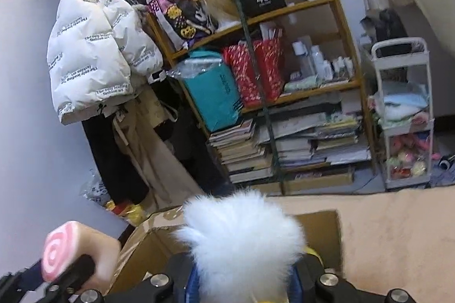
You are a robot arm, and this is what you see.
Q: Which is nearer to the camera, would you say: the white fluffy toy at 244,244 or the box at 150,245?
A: white fluffy toy
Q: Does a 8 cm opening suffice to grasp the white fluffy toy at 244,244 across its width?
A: yep
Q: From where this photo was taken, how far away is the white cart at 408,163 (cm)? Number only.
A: 78.8
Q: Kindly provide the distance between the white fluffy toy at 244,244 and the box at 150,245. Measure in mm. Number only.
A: 250
